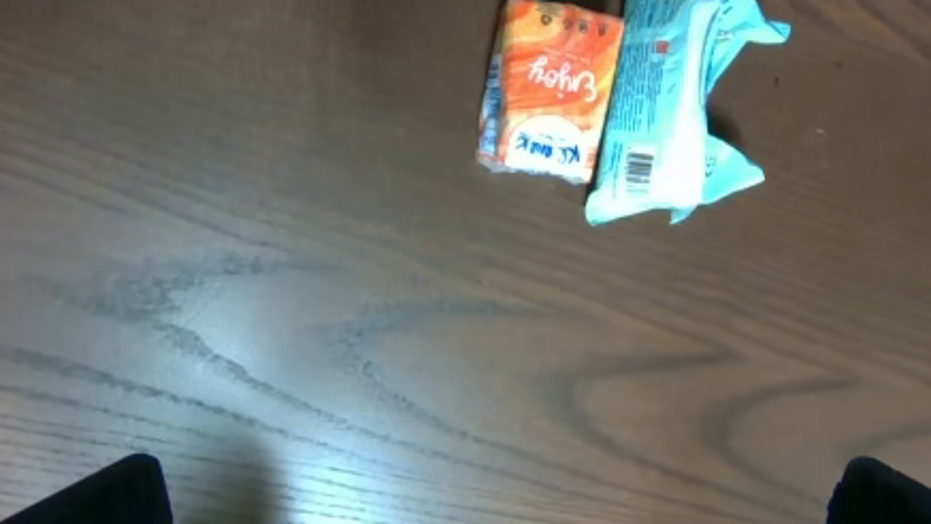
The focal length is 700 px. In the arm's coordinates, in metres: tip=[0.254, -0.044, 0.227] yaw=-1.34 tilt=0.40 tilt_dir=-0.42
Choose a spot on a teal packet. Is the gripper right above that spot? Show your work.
Teal packet: at (670, 167)
Where the gripper would land: (368, 249)
Offset right in the picture ≈ 0.132 m
Offset up in the picture ≈ 0.041 m
Picture right, in the arm's axes = (cos(yaw), sin(yaw)) = (cos(-1.34), sin(-1.34)) = (0.229, -0.973)
Picture up, in the arm's axes = (-sin(yaw), cos(yaw)) = (0.973, 0.229)
Move = offset right × picture right + offset up × picture up = 0.132 × (0.229, -0.973) + 0.041 × (0.973, 0.229) = (0.070, -0.119) m
New position = tip + move = (0.254, -0.044) + (0.070, -0.119) = (0.324, -0.163) m
Length of the move = √(0.070² + (-0.119)²) = 0.138 m
Lined up (within 0.02 m)? 0.138 ≥ 0.02, so no
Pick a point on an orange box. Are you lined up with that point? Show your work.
Orange box: at (557, 54)
Where the gripper would land: (368, 249)
Offset right in the picture ≈ 0.078 m
Offset up in the picture ≈ 0.088 m
Picture right, in the arm's axes = (cos(yaw), sin(yaw)) = (cos(-1.34), sin(-1.34)) = (0.229, -0.973)
Picture up, in the arm's axes = (-sin(yaw), cos(yaw)) = (0.973, 0.229)
Move = offset right × picture right + offset up × picture up = 0.078 × (0.229, -0.973) + 0.088 × (0.973, 0.229) = (0.103, -0.056) m
New position = tip + move = (0.254, -0.044) + (0.103, -0.056) = (0.357, -0.100) m
Length of the move = √(0.103² + (-0.056)²) = 0.117 m
Lined up (within 0.02 m)? 0.117 ≥ 0.02, so no
